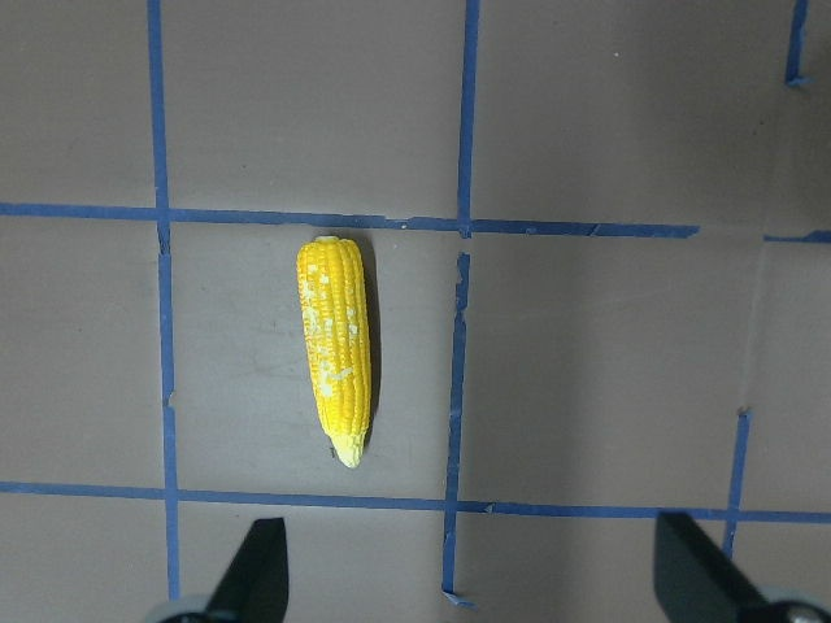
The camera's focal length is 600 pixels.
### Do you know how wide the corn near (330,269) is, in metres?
0.046 metres

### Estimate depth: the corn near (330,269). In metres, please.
0.434 metres

